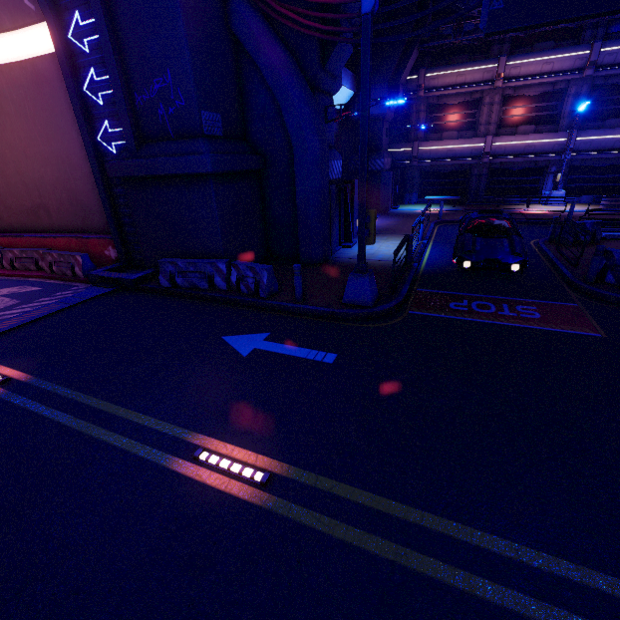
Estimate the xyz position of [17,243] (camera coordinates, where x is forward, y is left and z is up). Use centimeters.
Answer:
(1492, 1375, 311)

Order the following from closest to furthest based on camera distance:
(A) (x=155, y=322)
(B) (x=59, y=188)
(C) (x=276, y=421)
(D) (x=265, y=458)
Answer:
(D) (x=265, y=458), (C) (x=276, y=421), (A) (x=155, y=322), (B) (x=59, y=188)

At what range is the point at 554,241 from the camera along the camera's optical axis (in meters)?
14.0

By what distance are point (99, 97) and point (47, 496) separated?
39.5ft

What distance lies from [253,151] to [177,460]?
35.1 feet

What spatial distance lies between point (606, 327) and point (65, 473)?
10.9 m

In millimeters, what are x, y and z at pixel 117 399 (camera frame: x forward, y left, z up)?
(5874, 3578, -1656)

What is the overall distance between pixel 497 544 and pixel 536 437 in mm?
1939

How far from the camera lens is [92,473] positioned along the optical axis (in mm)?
4419

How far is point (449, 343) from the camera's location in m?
7.14

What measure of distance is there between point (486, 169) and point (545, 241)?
44.4 ft

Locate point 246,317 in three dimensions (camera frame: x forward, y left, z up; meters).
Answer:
(8.83, 1.76, -0.21)

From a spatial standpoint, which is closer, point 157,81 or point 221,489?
point 221,489

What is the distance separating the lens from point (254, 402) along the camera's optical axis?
5.63 meters

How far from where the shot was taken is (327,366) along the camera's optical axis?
21.5 ft

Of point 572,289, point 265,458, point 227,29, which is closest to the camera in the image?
point 265,458

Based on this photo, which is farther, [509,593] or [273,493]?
[273,493]

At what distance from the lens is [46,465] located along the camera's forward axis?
459 centimetres

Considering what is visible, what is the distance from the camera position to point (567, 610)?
9.47 feet

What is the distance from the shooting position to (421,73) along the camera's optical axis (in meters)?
23.2

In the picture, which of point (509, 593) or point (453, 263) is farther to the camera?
point (453, 263)

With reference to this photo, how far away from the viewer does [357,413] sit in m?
5.28

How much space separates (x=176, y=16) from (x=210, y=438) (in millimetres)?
10800
